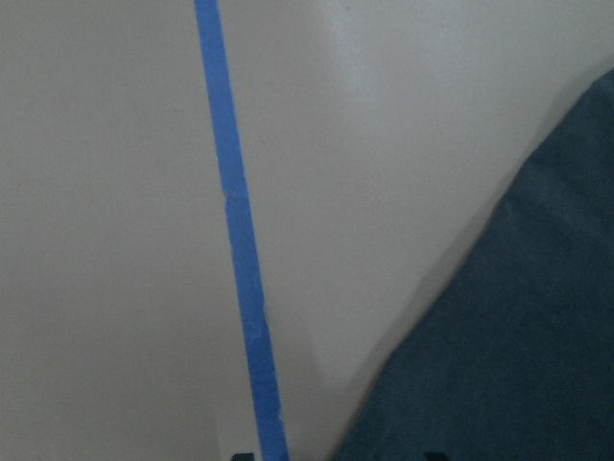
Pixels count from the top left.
Operator: How far does the point at column 127, row 444 lie from the point of view of this shot, in cm?
Robot: about 16.0 cm
Operator: The point at column 453, row 288 to the point at column 164, row 142, how far, in cm?
Robot: about 13.5 cm
Operator: I'd like to know which is nearer the camera: the point at column 240, row 377 or the point at column 527, row 133.
Robot: the point at column 240, row 377
Operator: Give the depth of the point at column 193, row 53 relative to the camera. I need it in cm.
Robot: about 19.0 cm
Operator: Say the depth of the point at column 453, row 288. I need it in cm.
Robot: about 19.0 cm
Operator: does the point at column 164, row 142 sit further than 30 cm away from the lens
Robot: no
Operator: Between the point at column 193, row 53 and the point at column 240, row 377, how far is it, in cm?
Robot: about 13.5 cm
Operator: Find the depth of the point at column 231, row 340. I need it in cm.
Robot: about 17.2 cm
